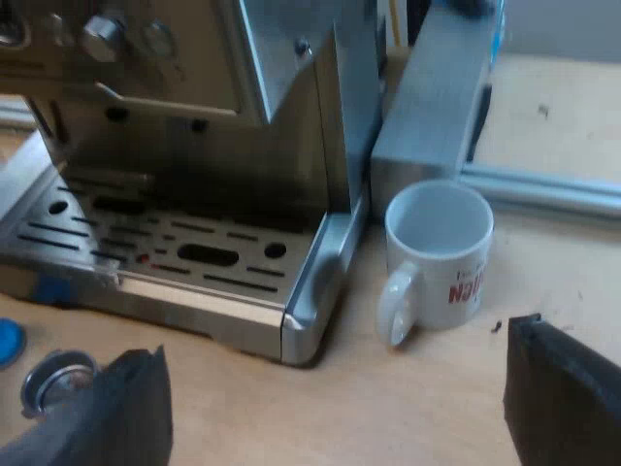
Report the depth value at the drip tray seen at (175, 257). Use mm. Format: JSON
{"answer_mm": 507}
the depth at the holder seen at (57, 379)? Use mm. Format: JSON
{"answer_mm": 480}
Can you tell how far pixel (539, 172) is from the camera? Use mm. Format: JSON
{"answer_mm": 611}
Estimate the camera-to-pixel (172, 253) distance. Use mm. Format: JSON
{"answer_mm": 510}
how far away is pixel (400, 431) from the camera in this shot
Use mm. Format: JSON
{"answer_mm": 446}
